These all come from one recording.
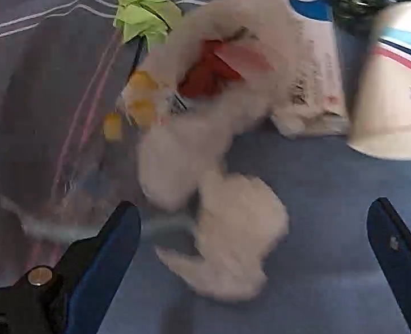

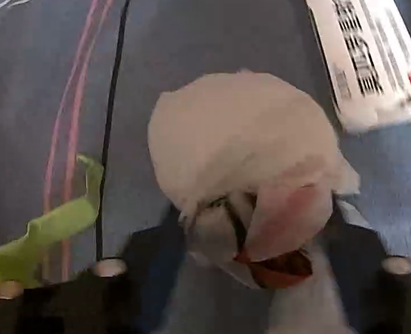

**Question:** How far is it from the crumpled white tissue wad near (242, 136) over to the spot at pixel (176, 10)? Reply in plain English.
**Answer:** ~12.1 centimeters

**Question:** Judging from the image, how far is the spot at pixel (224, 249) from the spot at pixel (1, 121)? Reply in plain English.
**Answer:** About 17.7 centimeters apart.

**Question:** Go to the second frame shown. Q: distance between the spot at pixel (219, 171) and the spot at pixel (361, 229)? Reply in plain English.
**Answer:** Estimated: 4.4 centimeters.

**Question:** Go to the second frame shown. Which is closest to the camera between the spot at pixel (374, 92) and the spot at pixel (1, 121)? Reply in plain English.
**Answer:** It looks like the spot at pixel (374, 92) is nearer.

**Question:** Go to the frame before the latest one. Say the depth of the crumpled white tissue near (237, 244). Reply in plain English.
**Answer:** It's 15.3 centimeters away.

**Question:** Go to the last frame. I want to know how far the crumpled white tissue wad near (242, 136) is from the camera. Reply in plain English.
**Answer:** That's 10.0 centimeters.

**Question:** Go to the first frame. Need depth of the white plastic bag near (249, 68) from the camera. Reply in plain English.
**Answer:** Around 15.8 centimeters.

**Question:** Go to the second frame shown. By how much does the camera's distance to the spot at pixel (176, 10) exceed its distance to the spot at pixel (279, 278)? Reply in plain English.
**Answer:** About 7.5 centimeters.

